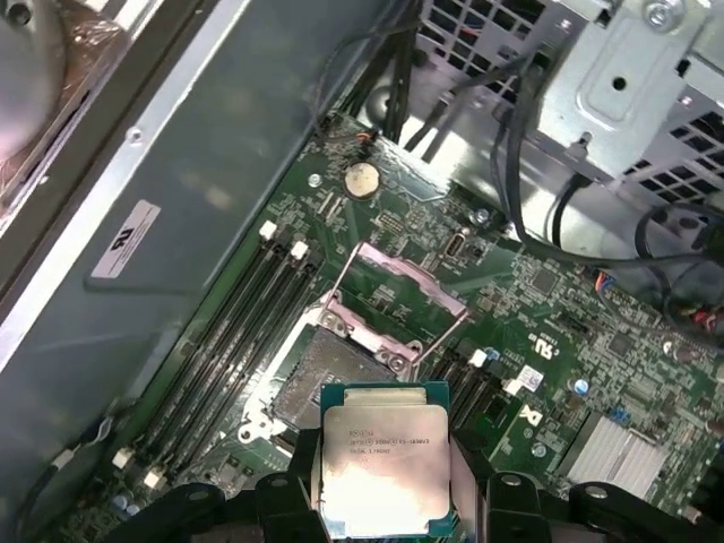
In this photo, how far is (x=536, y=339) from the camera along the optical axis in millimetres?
263

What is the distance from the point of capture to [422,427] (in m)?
0.154

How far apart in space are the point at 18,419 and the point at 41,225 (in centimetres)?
8.9

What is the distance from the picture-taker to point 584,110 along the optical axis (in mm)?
186

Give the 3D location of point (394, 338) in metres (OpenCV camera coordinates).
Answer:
(0.019, 0.034, 0.249)

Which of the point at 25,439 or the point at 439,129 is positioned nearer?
the point at 25,439

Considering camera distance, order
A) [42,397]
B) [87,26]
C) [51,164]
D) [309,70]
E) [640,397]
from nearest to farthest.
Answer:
[51,164], [42,397], [309,70], [640,397], [87,26]

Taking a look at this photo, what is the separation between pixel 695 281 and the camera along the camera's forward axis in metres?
0.269

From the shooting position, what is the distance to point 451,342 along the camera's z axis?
0.261 m

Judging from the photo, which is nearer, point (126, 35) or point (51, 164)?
point (51, 164)

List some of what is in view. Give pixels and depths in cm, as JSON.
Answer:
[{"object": "cpu cover", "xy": [397, 296], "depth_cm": 26.3}]

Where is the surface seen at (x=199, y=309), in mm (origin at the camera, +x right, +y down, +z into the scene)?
(-93, 19, 262)

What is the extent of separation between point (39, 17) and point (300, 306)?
23.1 centimetres

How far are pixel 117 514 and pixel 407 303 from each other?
0.206 meters

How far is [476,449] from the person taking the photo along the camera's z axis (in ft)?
0.450

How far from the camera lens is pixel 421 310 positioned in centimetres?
26.2

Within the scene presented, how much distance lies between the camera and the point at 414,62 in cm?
28.4

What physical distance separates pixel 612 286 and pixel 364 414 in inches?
7.47
